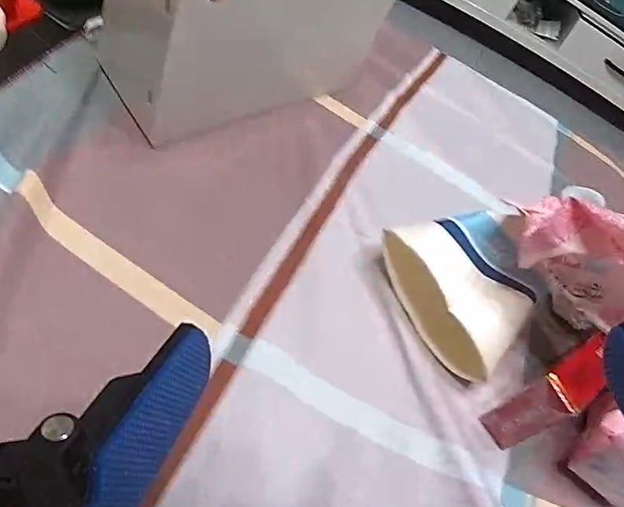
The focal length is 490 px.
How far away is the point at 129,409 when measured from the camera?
0.08 metres

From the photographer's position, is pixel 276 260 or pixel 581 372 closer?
pixel 581 372

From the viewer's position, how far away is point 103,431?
7.6 cm

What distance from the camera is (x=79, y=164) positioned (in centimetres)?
24.8

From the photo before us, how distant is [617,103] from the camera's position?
160.9cm

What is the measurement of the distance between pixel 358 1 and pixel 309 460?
0.27 metres

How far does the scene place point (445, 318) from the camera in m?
0.24

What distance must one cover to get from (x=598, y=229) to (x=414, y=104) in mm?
239

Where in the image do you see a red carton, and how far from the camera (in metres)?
(576, 378), 0.196 metres

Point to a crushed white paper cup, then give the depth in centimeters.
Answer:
(462, 299), 23.5 centimeters

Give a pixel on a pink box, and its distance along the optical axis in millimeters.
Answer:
(603, 453), 195 millimeters

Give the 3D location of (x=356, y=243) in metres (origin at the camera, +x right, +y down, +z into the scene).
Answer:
(0.026, -0.006, 0.281)

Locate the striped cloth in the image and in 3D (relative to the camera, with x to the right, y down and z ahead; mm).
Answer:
(29,283), at (-134, 18, 200)

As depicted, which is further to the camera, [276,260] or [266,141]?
[266,141]

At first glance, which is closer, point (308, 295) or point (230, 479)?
point (230, 479)

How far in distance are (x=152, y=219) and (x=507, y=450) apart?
220mm

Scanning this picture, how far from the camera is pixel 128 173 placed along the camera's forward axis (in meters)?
0.26

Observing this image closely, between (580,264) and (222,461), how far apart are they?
185 mm

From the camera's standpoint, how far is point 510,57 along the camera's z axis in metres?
1.68

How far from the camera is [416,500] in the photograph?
19.7 cm

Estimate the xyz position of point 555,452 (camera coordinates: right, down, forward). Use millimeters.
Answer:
(130, 117, 231)

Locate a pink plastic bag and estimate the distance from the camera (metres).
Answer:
[619, 275], 0.193 metres

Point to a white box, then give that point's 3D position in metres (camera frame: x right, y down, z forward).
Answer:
[241, 31], at (-0.042, -0.119, 0.245)
